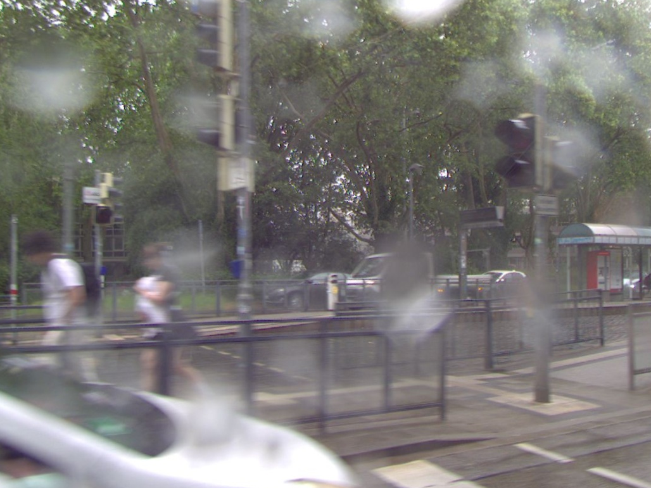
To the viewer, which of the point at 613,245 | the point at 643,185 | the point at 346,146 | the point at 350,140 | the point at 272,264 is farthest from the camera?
the point at 643,185

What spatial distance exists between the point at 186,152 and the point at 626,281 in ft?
80.3

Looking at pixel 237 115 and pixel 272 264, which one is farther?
pixel 272 264

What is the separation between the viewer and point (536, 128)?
7.03 m

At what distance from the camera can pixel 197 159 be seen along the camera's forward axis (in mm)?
36496

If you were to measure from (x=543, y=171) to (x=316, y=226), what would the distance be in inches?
1037

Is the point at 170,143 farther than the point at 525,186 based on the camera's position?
Yes

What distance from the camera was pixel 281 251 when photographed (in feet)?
117

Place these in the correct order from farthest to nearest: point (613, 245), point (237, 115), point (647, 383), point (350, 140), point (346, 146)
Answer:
1. point (350, 140)
2. point (346, 146)
3. point (613, 245)
4. point (647, 383)
5. point (237, 115)

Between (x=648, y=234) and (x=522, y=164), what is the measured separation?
21451 mm

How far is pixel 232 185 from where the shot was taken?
7.09 m

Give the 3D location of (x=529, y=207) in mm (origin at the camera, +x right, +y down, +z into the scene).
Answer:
(2214, -375, 6890)

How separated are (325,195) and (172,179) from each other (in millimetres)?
8222

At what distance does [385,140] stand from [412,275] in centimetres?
1147

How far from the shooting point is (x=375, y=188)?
37.4 m

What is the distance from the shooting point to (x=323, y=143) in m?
41.7

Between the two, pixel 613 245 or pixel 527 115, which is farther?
pixel 613 245

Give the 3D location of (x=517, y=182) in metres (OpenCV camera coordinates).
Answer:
(2.14, -0.66, 7.11)

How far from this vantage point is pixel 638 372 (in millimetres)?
8528

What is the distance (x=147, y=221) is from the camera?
1198 inches

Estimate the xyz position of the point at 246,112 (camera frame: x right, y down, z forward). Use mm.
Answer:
(-908, -1430, 7087)

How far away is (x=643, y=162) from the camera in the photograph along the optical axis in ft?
135

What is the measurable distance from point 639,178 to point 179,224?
3212 centimetres
